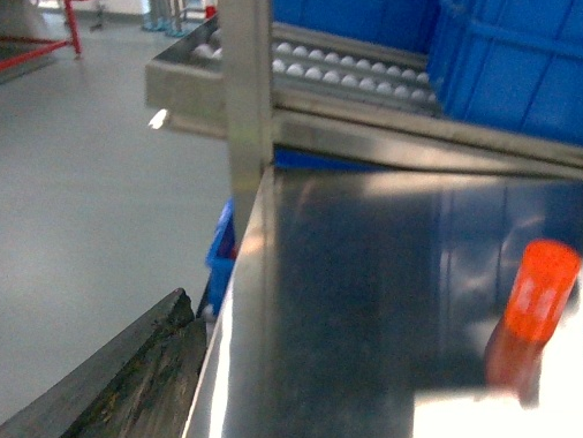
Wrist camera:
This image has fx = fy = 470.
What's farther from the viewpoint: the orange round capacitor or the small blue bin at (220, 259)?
small blue bin
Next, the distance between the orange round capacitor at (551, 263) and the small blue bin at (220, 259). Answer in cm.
69.6
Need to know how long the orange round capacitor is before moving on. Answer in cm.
9.6
